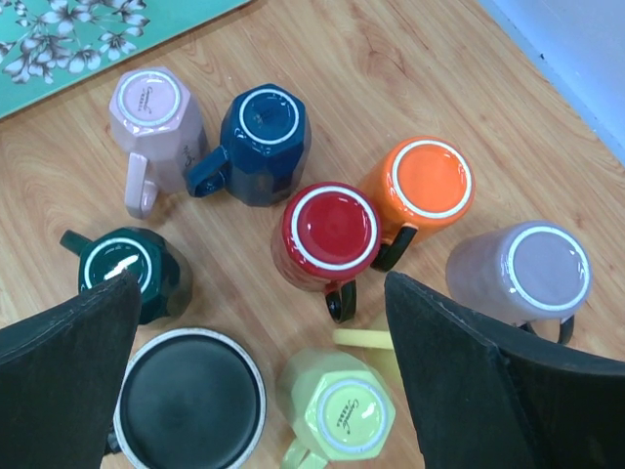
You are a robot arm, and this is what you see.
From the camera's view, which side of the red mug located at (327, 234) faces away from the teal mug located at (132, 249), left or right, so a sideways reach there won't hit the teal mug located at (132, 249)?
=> right
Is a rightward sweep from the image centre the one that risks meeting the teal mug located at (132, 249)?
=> no
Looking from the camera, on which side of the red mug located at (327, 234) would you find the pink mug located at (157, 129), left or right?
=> left
